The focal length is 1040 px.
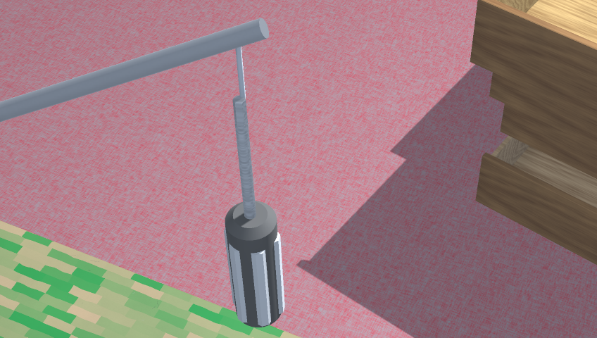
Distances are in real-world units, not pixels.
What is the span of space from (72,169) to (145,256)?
29.0cm

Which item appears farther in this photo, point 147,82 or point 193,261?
point 147,82

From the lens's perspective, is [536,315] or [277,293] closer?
[277,293]

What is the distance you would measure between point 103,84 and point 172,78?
2039mm

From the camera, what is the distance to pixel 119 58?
7.829 feet

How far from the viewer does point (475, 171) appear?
2.123 m

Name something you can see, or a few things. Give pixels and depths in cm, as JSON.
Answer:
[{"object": "screwdriver", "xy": [253, 242], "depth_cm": 35.6}]

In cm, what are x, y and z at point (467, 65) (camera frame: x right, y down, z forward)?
(37.8, -23.3, 233.9)

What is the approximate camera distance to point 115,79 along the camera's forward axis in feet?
1.034

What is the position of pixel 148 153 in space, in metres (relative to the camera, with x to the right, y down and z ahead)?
(-0.313, -0.032, 2.181)

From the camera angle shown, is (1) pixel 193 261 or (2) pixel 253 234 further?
(1) pixel 193 261

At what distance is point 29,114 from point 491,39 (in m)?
1.167

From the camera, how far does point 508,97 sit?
1655 mm

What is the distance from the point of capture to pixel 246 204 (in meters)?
0.352

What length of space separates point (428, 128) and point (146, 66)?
1926 mm

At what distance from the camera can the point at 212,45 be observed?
0.991 ft

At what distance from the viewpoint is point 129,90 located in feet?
7.591

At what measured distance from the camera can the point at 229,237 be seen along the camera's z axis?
0.360 m
